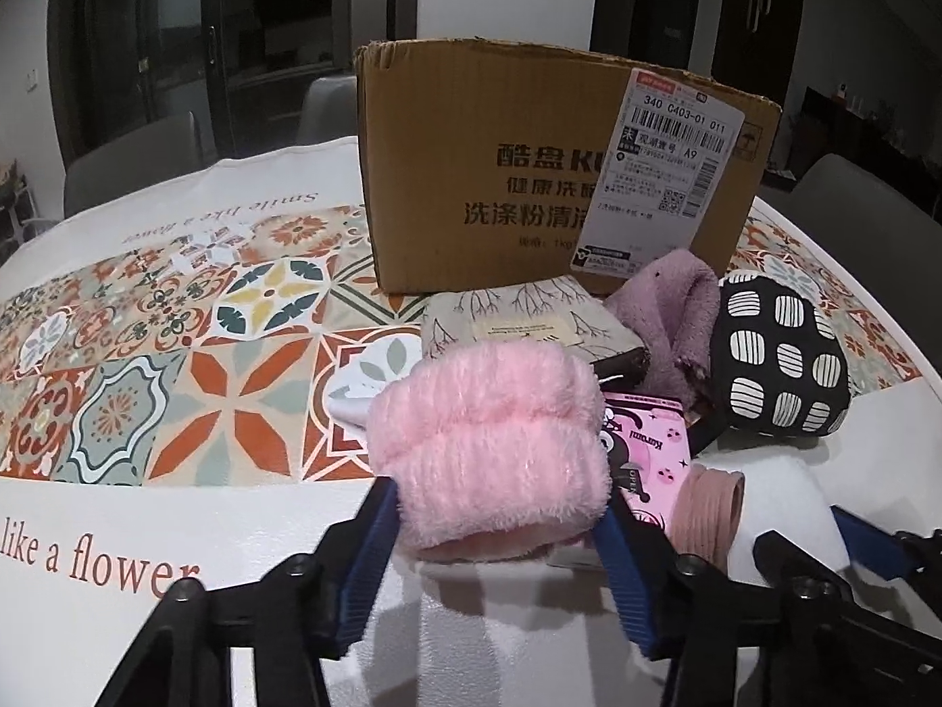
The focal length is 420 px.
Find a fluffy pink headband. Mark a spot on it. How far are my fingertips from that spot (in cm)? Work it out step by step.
Where the fingertips would meet: pixel (492, 488), depth ~ 13.1 cm
Fluffy pink headband: pixel (485, 440), depth ~ 10.0 cm
Ahead = object depth - fingertip depth = 10.0 - 13.1 = -3.1 cm
Right of the fingertips ~ -0.2 cm
Down from the fingertips ~ -2.0 cm
Total distance = sqrt(ahead**2 + right**2 + down**2) = sqrt((-3.1)**2 + (-0.2)**2 + (-2.0)**2) = 3.7 cm
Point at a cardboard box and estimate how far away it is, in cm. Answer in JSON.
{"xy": [463, 123], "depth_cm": 17.0}
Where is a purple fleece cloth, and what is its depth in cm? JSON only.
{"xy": [669, 303], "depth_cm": 17.7}
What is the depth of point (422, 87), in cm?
15.4
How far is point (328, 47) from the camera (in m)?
2.29
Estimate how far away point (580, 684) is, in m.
0.11
